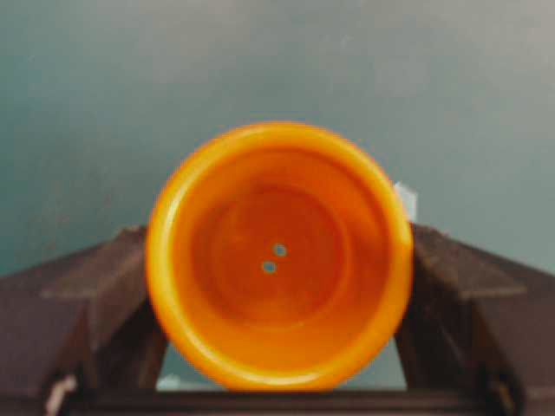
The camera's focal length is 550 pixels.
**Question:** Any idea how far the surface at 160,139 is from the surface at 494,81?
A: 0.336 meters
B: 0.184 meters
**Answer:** B

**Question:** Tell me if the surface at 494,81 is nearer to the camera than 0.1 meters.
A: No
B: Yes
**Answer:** A

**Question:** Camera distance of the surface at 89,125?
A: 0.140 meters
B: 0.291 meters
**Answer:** B

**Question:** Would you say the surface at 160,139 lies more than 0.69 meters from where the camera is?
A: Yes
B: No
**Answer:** B

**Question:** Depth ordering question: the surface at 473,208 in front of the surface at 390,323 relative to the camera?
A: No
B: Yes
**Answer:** A

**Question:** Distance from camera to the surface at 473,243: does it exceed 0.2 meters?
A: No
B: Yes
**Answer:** B

